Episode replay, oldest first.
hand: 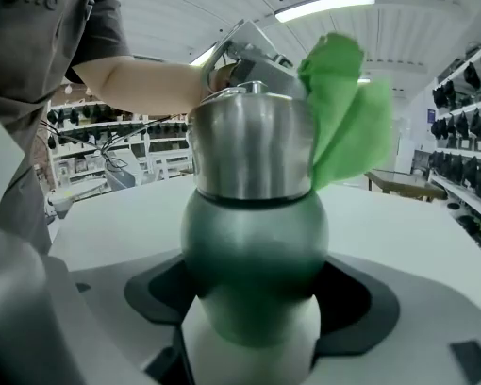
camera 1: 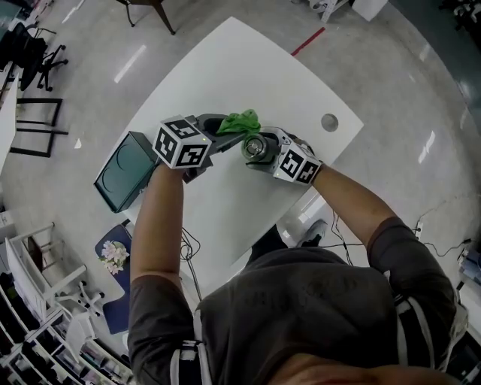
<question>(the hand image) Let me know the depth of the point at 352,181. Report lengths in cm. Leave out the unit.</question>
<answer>299.2</answer>
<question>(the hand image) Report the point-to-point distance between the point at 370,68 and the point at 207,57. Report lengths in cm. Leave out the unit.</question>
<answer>356.5</answer>
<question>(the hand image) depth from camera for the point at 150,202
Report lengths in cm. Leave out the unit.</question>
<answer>30.6</answer>
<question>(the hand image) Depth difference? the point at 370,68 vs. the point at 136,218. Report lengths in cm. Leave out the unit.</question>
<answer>145.6</answer>
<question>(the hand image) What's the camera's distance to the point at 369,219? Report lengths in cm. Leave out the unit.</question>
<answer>19.8</answer>
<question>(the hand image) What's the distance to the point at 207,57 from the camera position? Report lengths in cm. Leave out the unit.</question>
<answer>195.2</answer>
